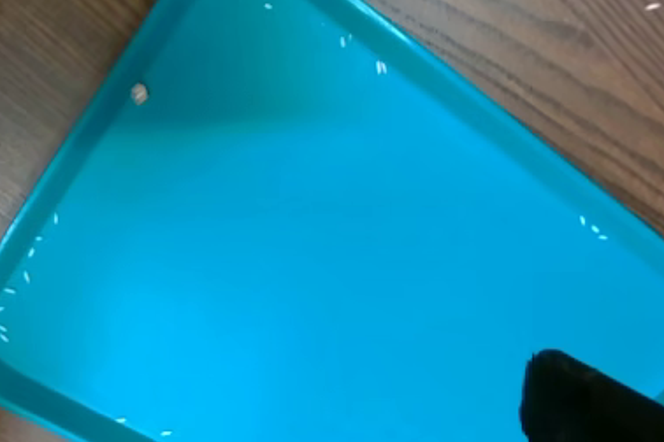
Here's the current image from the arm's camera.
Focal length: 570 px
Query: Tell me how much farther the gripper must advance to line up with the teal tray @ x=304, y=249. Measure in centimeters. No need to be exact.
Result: 20
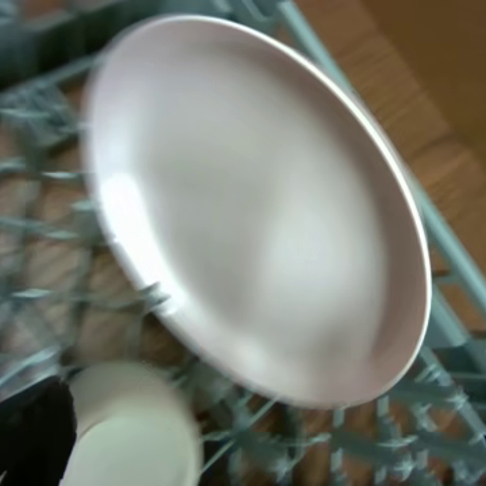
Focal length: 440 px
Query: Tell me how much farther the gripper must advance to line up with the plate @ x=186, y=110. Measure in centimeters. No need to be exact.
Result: 12
